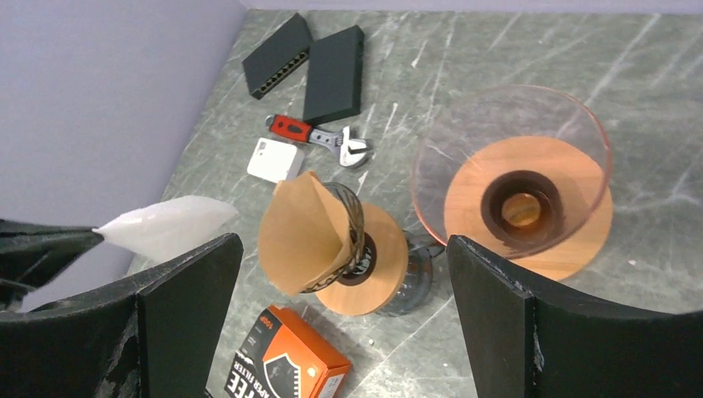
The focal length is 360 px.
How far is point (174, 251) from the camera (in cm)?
39.9
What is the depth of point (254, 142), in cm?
69.7
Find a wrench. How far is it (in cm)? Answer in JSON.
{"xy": [350, 148], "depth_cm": 54.8}
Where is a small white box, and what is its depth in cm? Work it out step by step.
Pixel: (274, 166)
Opposite edges: (269, 181), (282, 142)
Apparent size = √((282 - 269)² + (181 - 142)²) = 41 px
Real size ≈ 7.0 cm
Distance from the camera = focal length · real size / apparent size = 360 · 7.0 / 41 = 61.5 cm
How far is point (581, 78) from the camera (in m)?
0.416
